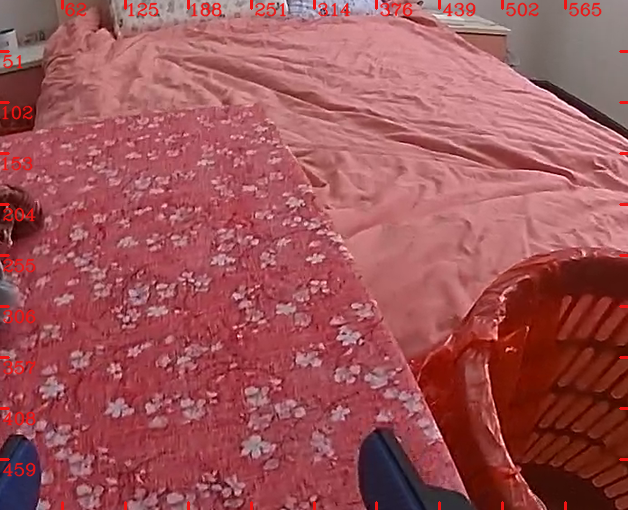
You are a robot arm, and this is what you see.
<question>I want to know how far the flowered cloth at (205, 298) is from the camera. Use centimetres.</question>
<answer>I'd estimate 28.8 centimeters.</answer>
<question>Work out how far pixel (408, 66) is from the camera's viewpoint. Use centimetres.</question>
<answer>Depth: 158.0 centimeters.</answer>
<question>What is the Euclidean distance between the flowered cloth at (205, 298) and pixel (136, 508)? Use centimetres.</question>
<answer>Looks like 12.6 centimeters.</answer>
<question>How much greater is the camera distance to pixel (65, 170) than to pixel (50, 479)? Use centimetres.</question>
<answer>21.4 centimeters.</answer>
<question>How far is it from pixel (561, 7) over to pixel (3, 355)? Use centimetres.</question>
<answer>I get 318.7 centimeters.</answer>
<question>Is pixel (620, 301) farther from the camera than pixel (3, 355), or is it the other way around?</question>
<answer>It would be pixel (620, 301).</answer>
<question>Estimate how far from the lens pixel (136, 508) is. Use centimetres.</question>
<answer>It's roughly 18.7 centimeters from the lens.</answer>
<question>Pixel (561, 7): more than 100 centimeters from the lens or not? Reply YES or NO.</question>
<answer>YES</answer>
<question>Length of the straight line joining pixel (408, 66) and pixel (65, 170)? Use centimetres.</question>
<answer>Estimated: 136.2 centimeters.</answer>
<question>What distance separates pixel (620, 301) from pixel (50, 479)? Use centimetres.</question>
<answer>About 38.4 centimeters, straight-line.</answer>
